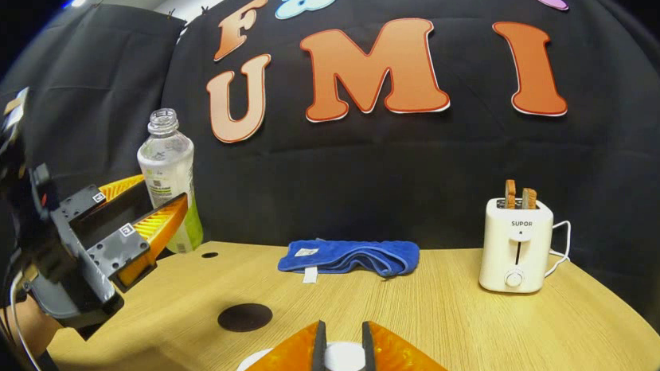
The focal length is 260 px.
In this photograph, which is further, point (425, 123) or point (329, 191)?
point (329, 191)

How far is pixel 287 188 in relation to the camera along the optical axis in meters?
0.690

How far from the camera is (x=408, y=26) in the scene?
480 millimetres

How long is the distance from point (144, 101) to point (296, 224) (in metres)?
0.942

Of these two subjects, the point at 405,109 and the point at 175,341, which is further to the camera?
the point at 405,109

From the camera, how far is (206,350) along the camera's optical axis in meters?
0.249

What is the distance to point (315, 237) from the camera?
0.684 meters

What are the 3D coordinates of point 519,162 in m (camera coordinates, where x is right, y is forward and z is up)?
(0.402, 0.428, 0.071)

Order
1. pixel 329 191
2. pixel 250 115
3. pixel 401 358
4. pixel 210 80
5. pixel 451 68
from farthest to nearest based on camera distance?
pixel 210 80
pixel 250 115
pixel 329 191
pixel 451 68
pixel 401 358

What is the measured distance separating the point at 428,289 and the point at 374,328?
325 millimetres

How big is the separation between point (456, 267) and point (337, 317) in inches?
11.00

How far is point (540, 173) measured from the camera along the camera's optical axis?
407 mm

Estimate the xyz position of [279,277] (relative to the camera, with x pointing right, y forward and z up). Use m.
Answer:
(-0.113, 0.517, -0.227)

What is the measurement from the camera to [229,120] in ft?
2.450

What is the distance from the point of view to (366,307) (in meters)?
0.358

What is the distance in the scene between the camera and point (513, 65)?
1.267ft

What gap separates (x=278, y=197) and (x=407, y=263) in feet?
1.347

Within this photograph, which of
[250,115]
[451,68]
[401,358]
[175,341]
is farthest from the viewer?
[250,115]

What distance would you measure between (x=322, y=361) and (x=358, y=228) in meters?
0.543

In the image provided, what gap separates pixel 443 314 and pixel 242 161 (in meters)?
0.689

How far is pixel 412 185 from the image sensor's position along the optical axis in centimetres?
55.1

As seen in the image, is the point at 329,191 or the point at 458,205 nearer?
the point at 458,205

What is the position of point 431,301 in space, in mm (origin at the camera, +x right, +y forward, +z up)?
(163, 343, -208)
